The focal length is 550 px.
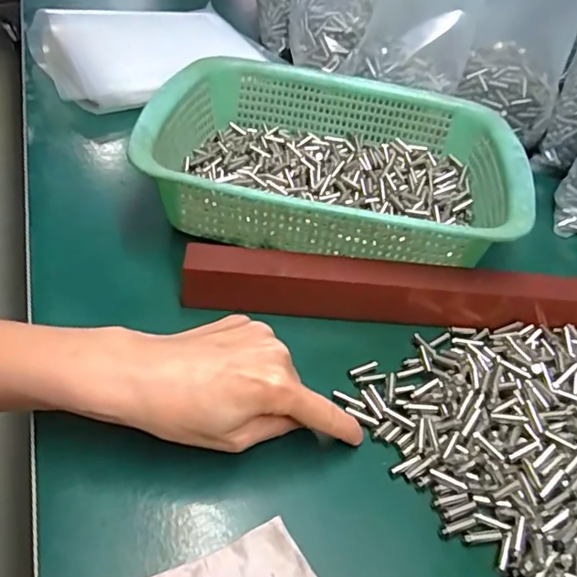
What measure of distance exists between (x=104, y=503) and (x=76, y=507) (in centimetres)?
1.3

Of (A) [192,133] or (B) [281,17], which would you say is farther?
(B) [281,17]

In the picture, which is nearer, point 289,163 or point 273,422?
point 273,422

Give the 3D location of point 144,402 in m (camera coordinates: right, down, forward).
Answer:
(-0.069, 0.055, 0.273)

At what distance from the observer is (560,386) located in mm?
353

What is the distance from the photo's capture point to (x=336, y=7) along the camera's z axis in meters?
0.615

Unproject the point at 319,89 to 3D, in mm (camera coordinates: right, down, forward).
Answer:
(30, -195, 523)

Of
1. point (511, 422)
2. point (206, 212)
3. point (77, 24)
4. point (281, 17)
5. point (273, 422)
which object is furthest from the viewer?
point (281, 17)

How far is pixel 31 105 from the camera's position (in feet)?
1.799

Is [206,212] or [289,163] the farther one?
[289,163]

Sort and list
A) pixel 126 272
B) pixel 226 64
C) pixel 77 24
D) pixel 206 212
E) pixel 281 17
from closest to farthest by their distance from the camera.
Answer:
pixel 206 212
pixel 126 272
pixel 226 64
pixel 77 24
pixel 281 17

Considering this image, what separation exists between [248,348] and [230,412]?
3.3 cm

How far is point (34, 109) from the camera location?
541mm

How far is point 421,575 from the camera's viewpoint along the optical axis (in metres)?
0.284

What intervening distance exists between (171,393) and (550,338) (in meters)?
0.271

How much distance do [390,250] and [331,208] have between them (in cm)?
5.9

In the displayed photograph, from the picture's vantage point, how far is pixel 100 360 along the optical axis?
0.277 m

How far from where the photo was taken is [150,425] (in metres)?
0.276

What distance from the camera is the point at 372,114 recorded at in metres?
0.526

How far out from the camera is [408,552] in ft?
0.958

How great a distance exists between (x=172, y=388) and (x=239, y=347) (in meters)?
0.039

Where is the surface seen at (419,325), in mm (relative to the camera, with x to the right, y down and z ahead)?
(95, 27, 402)

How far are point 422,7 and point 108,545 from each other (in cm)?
50.9
